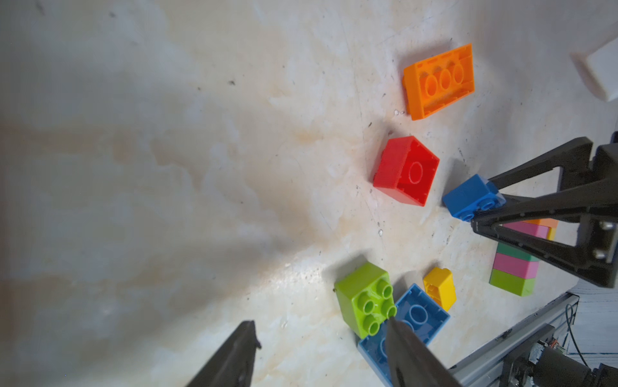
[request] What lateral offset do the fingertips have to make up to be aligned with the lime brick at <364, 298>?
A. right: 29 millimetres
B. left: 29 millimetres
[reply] A
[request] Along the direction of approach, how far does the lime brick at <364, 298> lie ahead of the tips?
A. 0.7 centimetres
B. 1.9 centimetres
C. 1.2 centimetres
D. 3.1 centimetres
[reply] D
